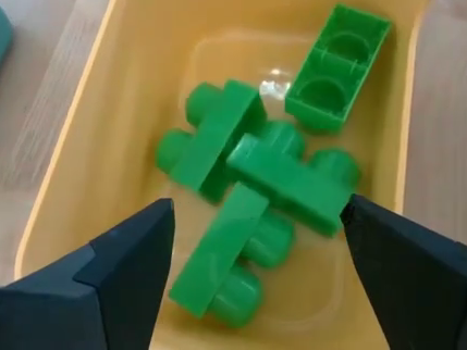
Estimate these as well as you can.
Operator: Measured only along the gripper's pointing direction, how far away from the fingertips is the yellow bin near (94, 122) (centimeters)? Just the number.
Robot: 5.6
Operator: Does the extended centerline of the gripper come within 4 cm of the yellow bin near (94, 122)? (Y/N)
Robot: N
